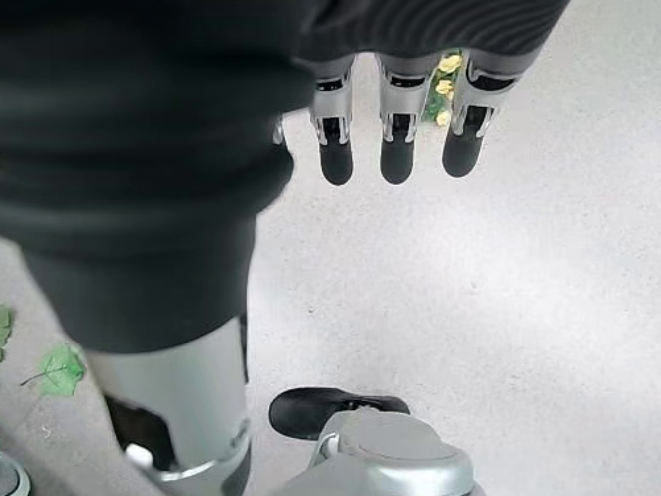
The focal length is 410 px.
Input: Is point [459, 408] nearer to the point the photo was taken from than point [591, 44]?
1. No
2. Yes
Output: 2.
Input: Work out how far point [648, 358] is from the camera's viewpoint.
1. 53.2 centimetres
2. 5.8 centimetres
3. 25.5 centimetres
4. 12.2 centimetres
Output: 1.
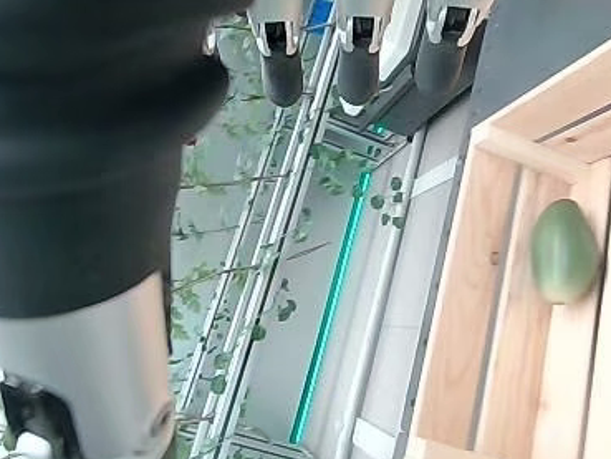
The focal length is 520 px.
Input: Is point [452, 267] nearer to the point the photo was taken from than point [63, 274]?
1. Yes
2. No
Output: 2.
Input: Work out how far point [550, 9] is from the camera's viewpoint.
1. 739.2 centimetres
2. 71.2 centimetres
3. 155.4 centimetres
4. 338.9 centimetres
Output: 2.
